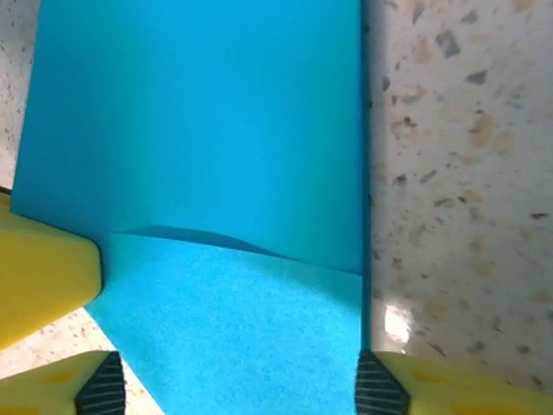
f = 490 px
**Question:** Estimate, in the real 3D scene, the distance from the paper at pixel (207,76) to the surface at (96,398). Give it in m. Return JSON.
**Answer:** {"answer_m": 0.071}

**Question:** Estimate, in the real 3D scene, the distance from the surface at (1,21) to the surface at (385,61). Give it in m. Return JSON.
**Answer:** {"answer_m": 0.188}

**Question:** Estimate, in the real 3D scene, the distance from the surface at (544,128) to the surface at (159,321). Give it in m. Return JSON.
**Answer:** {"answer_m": 0.095}

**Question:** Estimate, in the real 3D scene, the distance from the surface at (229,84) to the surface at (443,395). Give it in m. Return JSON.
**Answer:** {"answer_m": 0.073}

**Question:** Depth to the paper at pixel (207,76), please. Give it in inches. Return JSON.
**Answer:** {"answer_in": 4.4}

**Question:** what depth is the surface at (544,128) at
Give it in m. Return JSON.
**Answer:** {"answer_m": 0.077}

